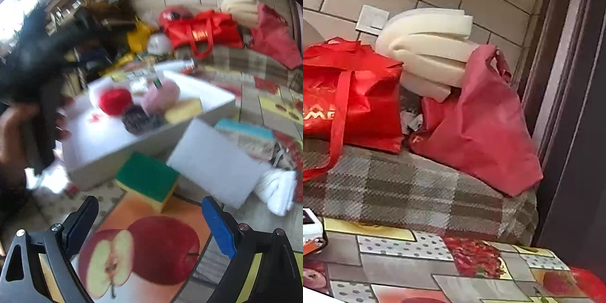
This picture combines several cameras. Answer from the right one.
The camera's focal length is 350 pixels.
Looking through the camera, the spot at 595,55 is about 90.3 cm away.
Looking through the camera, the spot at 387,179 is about 73.5 cm away.
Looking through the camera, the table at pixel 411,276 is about 47.7 cm away.
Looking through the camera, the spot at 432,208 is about 77.2 cm away.
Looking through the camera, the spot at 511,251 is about 67.2 cm away.
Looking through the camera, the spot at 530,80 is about 106.4 cm away.
